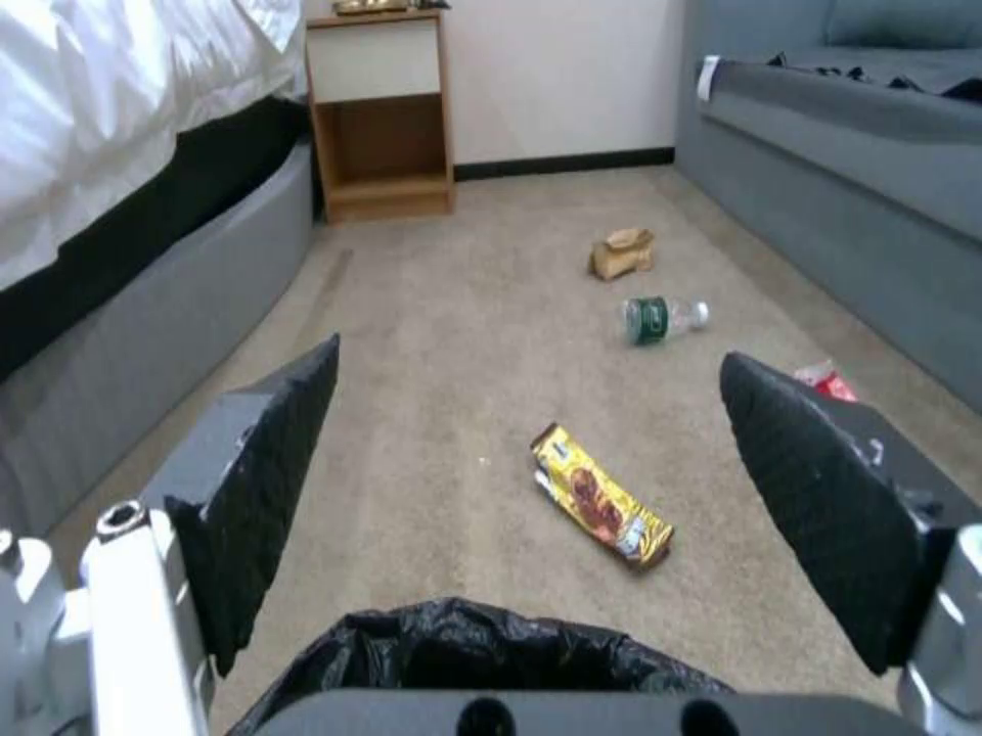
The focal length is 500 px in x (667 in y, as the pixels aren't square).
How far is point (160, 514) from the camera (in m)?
0.080
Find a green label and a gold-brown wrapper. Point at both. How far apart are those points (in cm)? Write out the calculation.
Green label: pixel (661, 316), depth ~ 89.6 cm
Gold-brown wrapper: pixel (603, 508), depth ~ 62.3 cm
Difference in the image plane ~ 26.0 cm
Depth difference = 89.6 - 62.3 = 27.3 cm
Total distance = sqrt(difference in the image plane**2 + depth difference**2) = sqrt(26.0**2 + 27.3**2) = 37.7 cm
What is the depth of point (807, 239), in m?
1.073
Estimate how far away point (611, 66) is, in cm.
174.2
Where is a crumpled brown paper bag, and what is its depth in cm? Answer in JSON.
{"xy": [621, 251], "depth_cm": 115.6}
